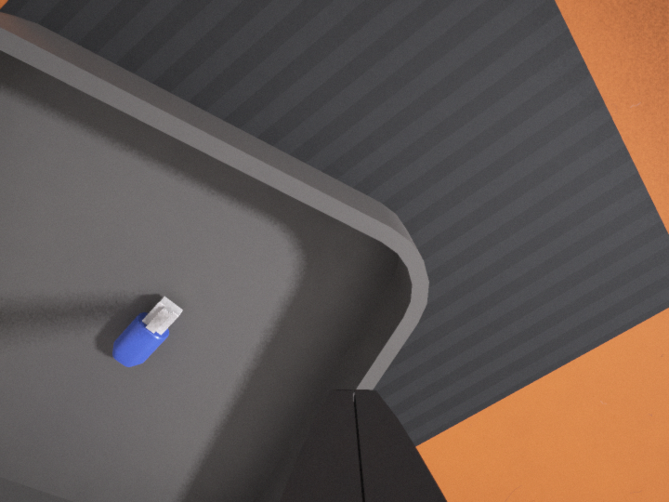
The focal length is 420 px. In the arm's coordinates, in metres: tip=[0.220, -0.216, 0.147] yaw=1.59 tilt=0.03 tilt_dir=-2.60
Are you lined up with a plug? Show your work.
Plug: at (145, 334)
Going straight down, the gripper lands at: (346, 295)
Error right in the picture ≈ -0.098 m
Error up in the picture ≈ -0.016 m
Picture right, in the arm's axes = (cos(yaw), sin(yaw)) = (cos(1.59), sin(1.59)) = (-0.019, 1.000)
Picture up, in the arm's axes = (-sin(yaw), cos(yaw)) = (-1.000, -0.019)
Move = error right × picture right + error up × picture up = -0.098 × (-0.019, 1.000) + (-0.016) × (-1.000, -0.019) = (0.018, -0.098) m
New position = tip + move = (0.220, -0.216) + (0.018, -0.098) = (0.238, -0.314) m
Distance to move = √(0.018² + (-0.098)²) = 0.100 m
Lined up (within 0.02 m)? 0.100 ≥ 0.02, so no
